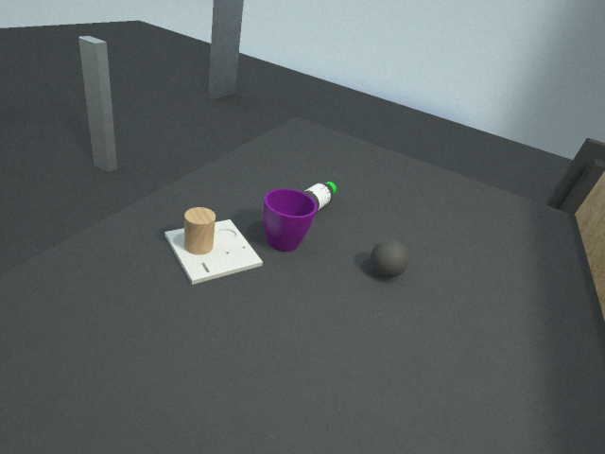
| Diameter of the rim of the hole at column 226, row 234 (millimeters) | 36 |
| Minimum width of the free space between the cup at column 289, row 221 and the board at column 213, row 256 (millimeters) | 34 |
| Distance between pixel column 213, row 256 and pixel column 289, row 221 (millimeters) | 137 |
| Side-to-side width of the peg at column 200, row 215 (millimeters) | 47 |
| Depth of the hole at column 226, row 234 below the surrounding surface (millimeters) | 4 |
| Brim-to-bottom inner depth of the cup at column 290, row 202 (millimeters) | 80 |
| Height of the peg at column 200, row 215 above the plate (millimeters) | 62 |
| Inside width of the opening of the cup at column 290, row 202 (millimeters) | 83 |
